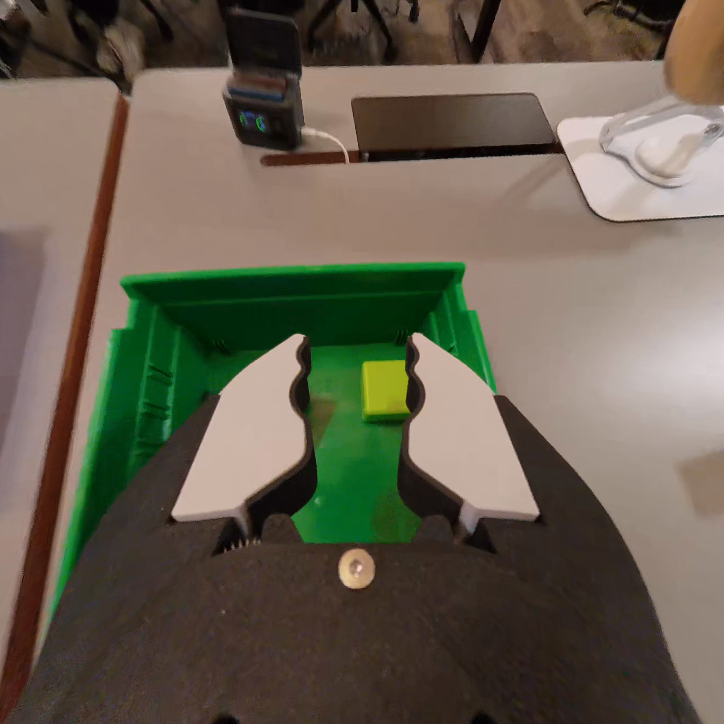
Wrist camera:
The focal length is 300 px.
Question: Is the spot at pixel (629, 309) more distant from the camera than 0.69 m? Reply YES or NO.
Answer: NO

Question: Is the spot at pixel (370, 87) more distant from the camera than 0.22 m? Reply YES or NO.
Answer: YES

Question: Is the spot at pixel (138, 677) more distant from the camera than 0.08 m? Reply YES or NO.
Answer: NO

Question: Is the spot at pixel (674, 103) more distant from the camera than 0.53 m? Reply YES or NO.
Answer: NO

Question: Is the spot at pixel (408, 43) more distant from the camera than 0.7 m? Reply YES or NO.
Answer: YES

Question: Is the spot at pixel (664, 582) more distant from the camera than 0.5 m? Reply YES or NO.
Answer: NO

